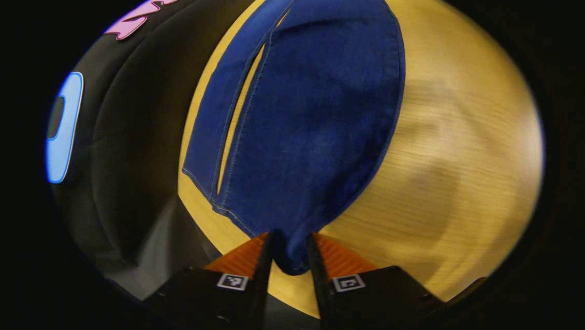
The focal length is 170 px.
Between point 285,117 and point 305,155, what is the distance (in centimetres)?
5.2

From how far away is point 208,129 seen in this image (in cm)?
27.9

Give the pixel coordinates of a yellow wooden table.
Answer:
[455, 152]

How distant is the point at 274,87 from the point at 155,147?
15.58 inches

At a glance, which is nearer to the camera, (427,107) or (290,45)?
(427,107)

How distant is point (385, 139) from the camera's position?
0.347 feet

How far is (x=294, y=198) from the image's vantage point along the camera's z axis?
0.495ft

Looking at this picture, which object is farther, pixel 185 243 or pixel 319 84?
pixel 185 243

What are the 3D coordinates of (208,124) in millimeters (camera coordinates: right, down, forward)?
(-161, -88, 281)

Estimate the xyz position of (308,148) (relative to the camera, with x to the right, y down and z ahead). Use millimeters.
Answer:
(14, -17, 144)

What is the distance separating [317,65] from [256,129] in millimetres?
107

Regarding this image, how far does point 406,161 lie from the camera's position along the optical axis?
3.81 inches

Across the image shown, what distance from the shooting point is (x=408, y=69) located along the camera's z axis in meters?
0.09

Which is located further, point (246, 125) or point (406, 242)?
point (246, 125)

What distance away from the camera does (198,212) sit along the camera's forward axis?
0.32m

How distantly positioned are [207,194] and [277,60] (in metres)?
0.27

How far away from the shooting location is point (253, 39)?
21.4 centimetres

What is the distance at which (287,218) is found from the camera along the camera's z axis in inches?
6.12
